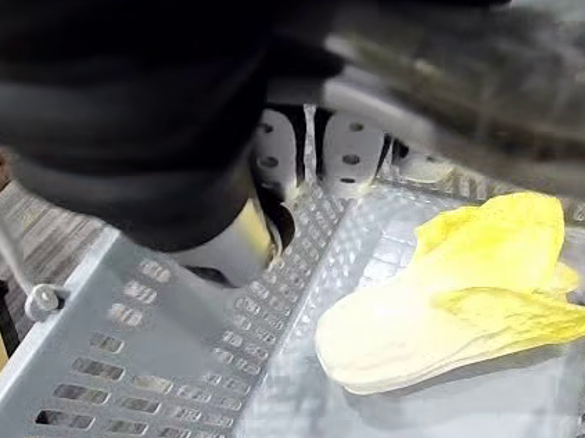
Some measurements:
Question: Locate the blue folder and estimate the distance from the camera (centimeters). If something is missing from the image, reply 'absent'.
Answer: absent

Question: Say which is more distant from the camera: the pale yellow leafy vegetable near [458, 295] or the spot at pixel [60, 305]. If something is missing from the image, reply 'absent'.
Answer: I'd go with the pale yellow leafy vegetable near [458, 295].

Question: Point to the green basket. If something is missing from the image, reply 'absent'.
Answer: absent

